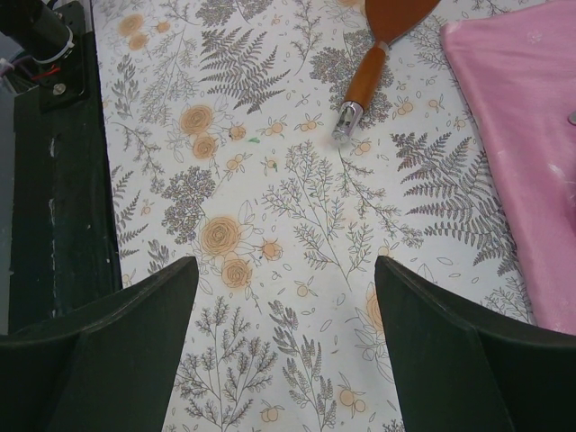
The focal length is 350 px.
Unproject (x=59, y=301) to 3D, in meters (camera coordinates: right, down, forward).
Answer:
(-0.232, 0.082, 0.356)

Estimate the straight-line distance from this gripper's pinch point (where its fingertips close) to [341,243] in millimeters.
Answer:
170

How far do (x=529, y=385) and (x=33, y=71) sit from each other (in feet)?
2.078

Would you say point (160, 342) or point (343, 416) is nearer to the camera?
point (160, 342)

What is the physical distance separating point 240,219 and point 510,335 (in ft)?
0.952

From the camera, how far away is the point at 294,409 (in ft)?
0.899

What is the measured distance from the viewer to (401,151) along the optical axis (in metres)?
0.331

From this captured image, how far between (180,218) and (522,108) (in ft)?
1.103

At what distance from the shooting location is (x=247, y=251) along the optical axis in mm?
329

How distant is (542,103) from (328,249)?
9.06 inches

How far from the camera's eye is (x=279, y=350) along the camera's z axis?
29.2cm

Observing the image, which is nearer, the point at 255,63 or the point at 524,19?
the point at 524,19

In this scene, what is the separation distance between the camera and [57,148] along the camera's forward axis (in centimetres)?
43.4

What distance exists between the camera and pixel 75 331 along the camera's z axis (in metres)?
0.072

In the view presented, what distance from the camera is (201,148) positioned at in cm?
38.5

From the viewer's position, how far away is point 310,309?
29.9 cm

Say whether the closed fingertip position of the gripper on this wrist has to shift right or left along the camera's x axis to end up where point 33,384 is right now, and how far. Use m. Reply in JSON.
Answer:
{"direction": "left", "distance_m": 0.039}

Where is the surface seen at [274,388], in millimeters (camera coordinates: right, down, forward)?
(-11, 135, 283)

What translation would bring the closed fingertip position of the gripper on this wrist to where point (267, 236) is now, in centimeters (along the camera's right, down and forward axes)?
(-1.8, -0.4, 18.1)

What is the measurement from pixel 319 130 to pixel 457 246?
0.557 ft

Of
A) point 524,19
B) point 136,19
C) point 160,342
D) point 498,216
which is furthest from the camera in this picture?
point 136,19

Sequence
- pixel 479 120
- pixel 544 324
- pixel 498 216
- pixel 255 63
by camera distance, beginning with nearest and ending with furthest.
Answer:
pixel 544 324 < pixel 498 216 < pixel 479 120 < pixel 255 63

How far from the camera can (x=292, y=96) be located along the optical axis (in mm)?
382

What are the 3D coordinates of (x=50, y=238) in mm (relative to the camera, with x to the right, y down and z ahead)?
(-262, 21, 386)

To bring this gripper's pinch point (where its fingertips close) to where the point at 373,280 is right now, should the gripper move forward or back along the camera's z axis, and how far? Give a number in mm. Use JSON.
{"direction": "forward", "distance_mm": 146}

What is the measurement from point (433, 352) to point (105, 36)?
578mm

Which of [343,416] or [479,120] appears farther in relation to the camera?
[479,120]
